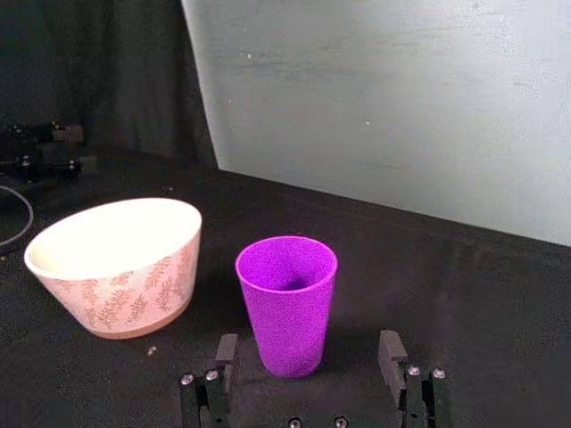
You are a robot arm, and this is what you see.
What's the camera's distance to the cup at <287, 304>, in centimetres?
about 20.6 cm

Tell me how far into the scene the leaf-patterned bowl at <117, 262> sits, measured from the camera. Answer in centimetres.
about 34.3 cm

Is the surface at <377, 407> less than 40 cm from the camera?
yes

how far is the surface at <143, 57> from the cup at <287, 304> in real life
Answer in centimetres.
about 90.9 cm

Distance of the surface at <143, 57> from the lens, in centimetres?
about 90.0 cm

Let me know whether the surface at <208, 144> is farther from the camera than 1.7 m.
no

